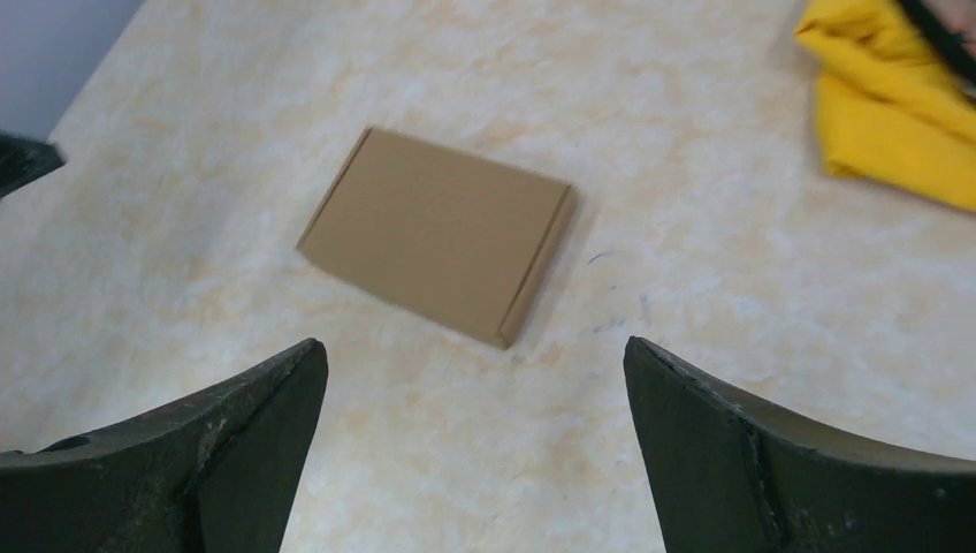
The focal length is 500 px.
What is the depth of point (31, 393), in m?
0.473
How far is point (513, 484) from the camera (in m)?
0.347
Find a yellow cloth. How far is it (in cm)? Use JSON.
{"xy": [896, 115], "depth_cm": 34.6}
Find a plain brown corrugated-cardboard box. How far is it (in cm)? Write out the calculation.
Location: (439, 224)
Opposite edges: (402, 306), (467, 154)
Apparent size = √((467 - 402)² + (306 - 154)²) = 165 px
True size ≈ 13.6 cm
Distance = focal length × true size / apparent size = 500 × 13.6 / 165 = 41.2 cm
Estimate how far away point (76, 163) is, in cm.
57.7
